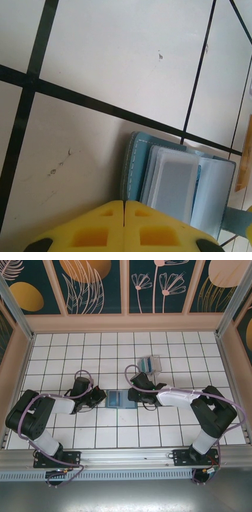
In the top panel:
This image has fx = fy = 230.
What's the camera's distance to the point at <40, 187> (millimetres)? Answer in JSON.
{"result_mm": 74}

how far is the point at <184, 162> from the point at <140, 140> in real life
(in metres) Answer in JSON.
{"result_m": 0.042}

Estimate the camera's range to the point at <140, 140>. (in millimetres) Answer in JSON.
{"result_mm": 98}

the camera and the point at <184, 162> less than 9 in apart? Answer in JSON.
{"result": true}

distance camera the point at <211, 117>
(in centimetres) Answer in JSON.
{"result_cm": 17.0}

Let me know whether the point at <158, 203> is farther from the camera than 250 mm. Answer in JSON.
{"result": false}

